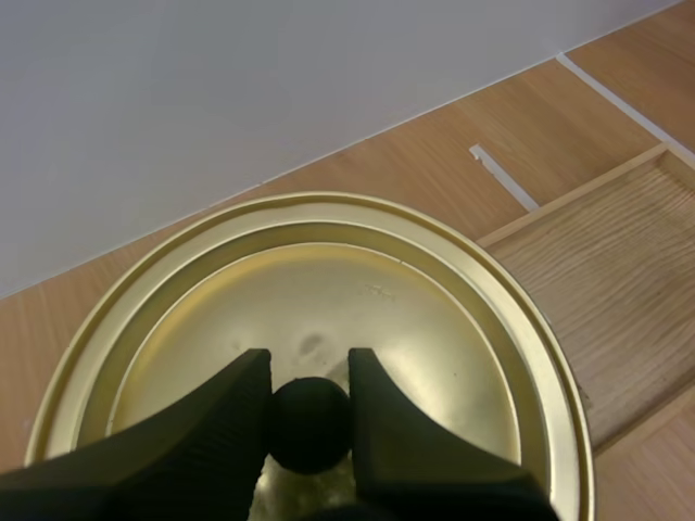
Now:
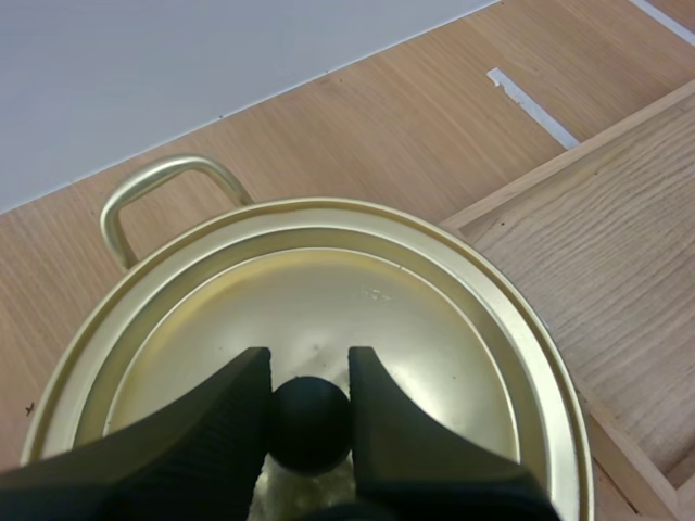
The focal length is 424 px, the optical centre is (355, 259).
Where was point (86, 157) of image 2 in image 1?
[164, 214]
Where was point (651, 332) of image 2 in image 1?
[578, 358]
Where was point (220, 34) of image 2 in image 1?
[264, 128]
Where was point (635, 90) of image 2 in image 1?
[590, 164]
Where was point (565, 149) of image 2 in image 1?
[527, 212]
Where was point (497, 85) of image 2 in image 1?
[477, 158]
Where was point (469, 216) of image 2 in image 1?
hidden
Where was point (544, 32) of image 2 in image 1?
[519, 114]
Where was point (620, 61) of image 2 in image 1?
[580, 139]
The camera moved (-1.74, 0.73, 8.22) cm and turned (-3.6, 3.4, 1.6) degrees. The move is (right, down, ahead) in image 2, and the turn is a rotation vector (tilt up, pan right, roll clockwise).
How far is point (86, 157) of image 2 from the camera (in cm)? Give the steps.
Same point in image 1: (164, 214)
Lens distortion: small
Without the rotation = (164, 214) rotated by (3.6, -3.4, -1.6) degrees = (129, 191)
Disparity in x = 129 - 86 = 43 px
Pixels from centre = 129 - 355 = -226 px
Depth = (focal length * move right - pixels from centre * move ahead) / disparity = (424 * (-1.74) - (-226) * 8.22) / 43 = (-737.76 - (-1857.72)) / 43 = 1119.96 / 43 = 26.0 cm
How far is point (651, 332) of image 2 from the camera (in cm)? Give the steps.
Same point in image 1: (578, 358)
Lens distortion: small
Without the rotation = (578, 358) rotated by (3.6, -3.4, -1.6) degrees = (547, 322)
Disparity in x = 547 - 651 = -104 px
Pixels from centre = 547 - 355 = 192 px
Depth = (focal length * move right - pixels from centre * move ahead) / disparity = (424 * (-1.74) - 192 * 8.22) / (-104) = (-737.76 - 1578.24) / (-104) = -2316 / (-104) = 22.3 cm
